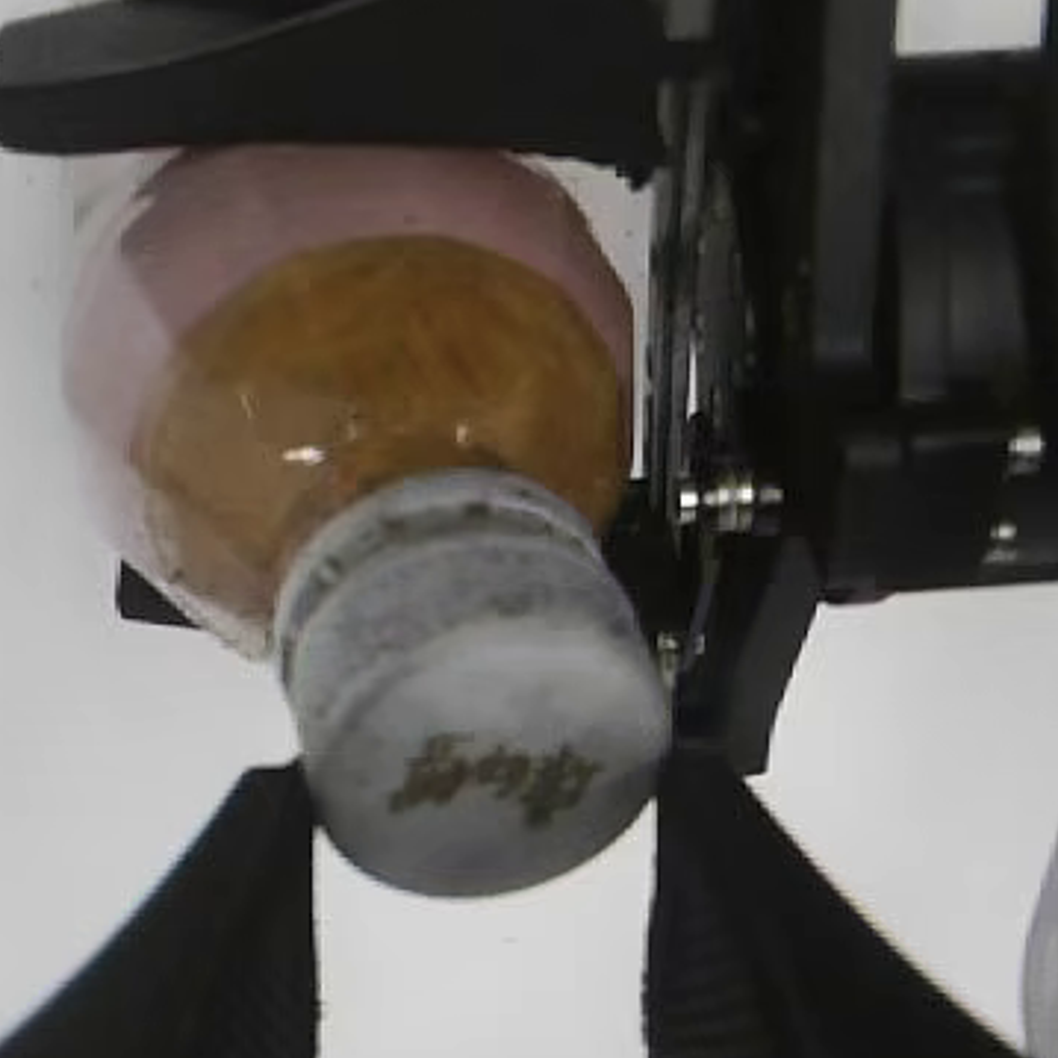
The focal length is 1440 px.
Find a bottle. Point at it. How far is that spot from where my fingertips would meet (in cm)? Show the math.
Where the fingertips would meet: pixel (491, 880), depth ≈ 12.1 cm
Bottle: pixel (352, 358), depth ≈ 13.6 cm
Ahead = object depth - fingertip depth = 13.6 - 12.1 = 1.5 cm
Right of the fingertips ≈ -1.3 cm
Down from the fingertips ≈ -4.6 cm
Straight-line distance = √(ahead² + right² + down²) = √(1.5² + (-1.3)² + (-4.6)²) = 5.0 cm
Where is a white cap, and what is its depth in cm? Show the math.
Location: (461, 658)
Opposite edges: (403, 485), (535, 882)
Apparent span = √((535 - 403)² + (882 - 485)²) = 418 px
Actual span ≈ 3.5 cm
Depth = focal length · actual span / apparent span = 1440 · 3.5 / 418 = 12.1 cm
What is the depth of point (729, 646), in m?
0.20
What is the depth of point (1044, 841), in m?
0.49
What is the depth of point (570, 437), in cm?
14.5
